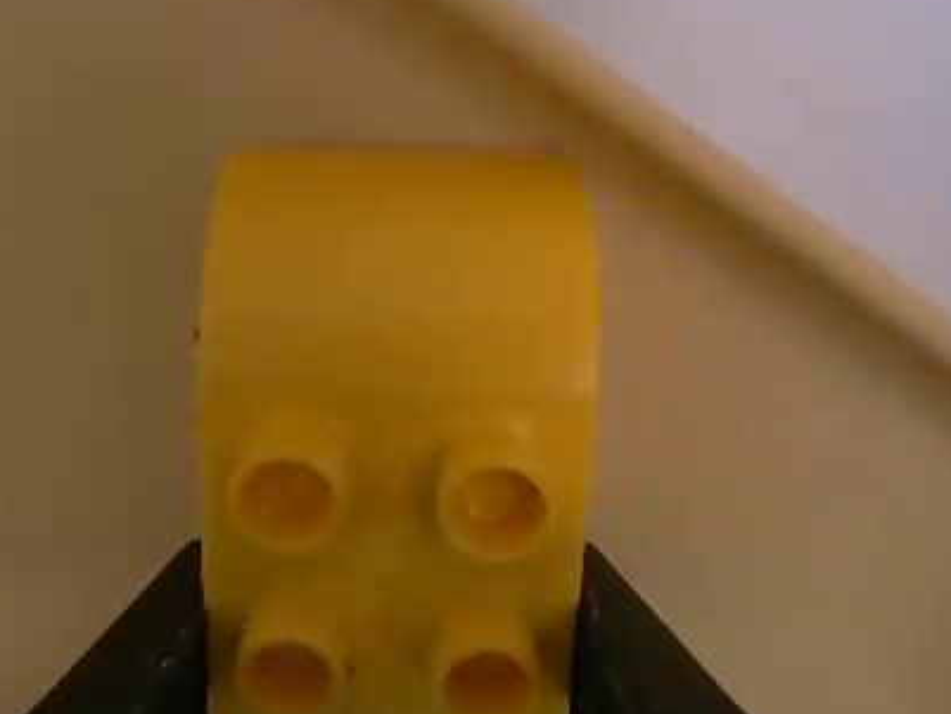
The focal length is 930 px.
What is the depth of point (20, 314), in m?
0.095
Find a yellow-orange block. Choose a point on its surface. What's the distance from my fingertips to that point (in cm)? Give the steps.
Where the fingertips would meet: at (380, 594), depth ≈ 9.5 cm
Yellow-orange block: at (399, 321), depth ≈ 6.9 cm
Ahead = object depth − fingertip depth = 6.9 − 9.5 = -2.6 cm
Right of the fingertips ≈ 0.1 cm
Down from the fingertips ≈ -3.0 cm
Straight-line distance = √(ahead² + right² + down²) = √((-2.6)² + 0.1² + (-3.0)²) = 4.0 cm
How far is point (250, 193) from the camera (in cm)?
7.4
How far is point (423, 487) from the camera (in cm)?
7.1
